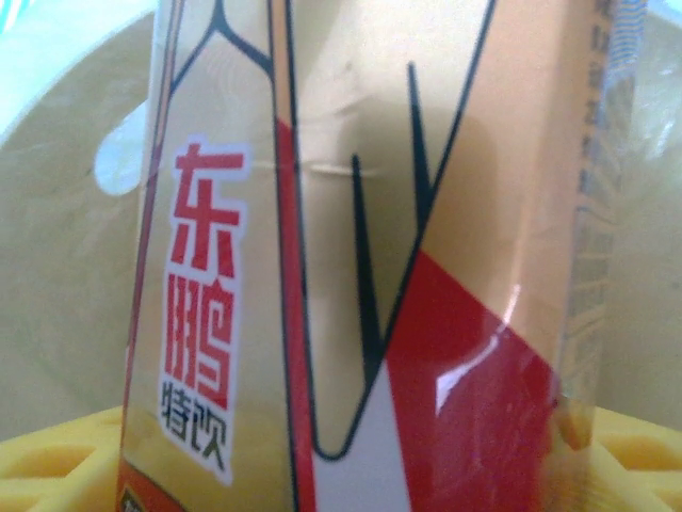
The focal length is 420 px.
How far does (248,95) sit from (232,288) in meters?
0.028

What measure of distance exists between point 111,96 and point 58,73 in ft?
0.060

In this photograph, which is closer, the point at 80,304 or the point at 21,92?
the point at 21,92

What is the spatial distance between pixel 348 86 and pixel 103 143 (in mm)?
122

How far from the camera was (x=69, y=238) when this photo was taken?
0.458 feet

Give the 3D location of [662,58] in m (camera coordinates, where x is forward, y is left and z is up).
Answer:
(0.150, -0.118, 0.072)

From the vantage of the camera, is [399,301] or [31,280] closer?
[399,301]

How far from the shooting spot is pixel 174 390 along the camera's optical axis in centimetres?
6.5

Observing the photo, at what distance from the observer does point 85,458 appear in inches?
2.60

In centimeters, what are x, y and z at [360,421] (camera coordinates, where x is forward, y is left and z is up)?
(5.7, -0.3, -2.2)

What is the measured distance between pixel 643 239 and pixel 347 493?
0.180 metres

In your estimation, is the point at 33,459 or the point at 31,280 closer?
the point at 33,459

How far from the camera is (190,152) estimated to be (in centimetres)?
6.5

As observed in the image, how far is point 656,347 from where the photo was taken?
0.576ft

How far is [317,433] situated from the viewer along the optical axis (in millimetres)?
58

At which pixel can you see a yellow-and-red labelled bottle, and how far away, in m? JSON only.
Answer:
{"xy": [426, 212], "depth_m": 0.055}

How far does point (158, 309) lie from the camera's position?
0.218 feet

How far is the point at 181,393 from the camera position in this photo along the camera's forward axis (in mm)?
64
